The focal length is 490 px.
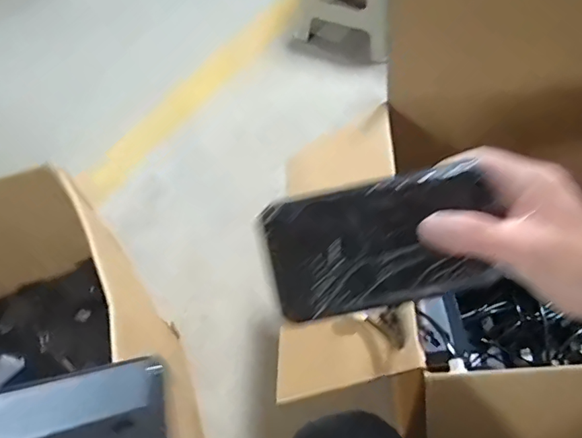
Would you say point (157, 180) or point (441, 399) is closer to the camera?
point (441, 399)

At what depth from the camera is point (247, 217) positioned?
1.242 meters

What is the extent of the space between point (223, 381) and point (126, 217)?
0.460 m

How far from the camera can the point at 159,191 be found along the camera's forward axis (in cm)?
120.5

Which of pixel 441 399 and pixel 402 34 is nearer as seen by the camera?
pixel 441 399

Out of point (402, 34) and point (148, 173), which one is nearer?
point (402, 34)

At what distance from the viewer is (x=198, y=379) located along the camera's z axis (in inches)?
36.69

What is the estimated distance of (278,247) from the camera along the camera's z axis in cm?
34.7

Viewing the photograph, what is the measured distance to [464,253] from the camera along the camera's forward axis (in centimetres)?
32.9

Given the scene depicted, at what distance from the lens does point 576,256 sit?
0.991ft

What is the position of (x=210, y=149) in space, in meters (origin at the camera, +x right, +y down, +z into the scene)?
(-0.198, -0.170, 1.211)

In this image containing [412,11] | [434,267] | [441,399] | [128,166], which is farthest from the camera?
[128,166]

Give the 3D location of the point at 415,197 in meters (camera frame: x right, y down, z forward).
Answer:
(0.088, -0.015, 0.346)

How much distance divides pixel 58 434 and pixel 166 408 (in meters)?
0.070

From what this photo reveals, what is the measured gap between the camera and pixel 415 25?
78.9cm

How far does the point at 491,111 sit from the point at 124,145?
0.806 metres

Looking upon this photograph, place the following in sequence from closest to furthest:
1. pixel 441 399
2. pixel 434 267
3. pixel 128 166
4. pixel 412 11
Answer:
1. pixel 434 267
2. pixel 441 399
3. pixel 412 11
4. pixel 128 166

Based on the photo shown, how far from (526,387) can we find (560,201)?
25.8cm

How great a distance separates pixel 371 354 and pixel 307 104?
87.1 cm

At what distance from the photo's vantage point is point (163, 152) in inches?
47.06

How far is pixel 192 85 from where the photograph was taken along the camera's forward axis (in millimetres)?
1160

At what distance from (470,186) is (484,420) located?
304mm

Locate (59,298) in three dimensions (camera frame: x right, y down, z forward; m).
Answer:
(-0.312, 0.107, 0.673)
